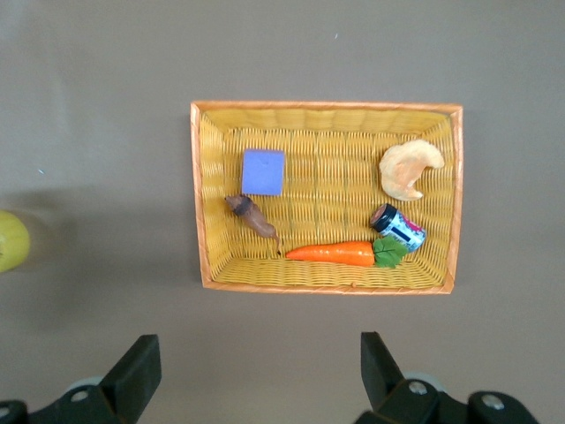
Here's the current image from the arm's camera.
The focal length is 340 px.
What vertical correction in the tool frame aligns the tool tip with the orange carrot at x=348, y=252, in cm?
Down: 4.7 cm.
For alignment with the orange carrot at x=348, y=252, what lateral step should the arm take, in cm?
Right: 11.7 cm.
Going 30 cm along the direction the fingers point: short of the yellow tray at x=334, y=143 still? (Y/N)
Y.
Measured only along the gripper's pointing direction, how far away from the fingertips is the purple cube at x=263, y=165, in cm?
35.2 cm.
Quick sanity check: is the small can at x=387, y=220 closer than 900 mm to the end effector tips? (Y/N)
Y.
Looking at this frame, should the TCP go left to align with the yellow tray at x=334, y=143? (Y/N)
N.
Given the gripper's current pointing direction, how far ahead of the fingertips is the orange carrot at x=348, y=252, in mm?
383 mm.
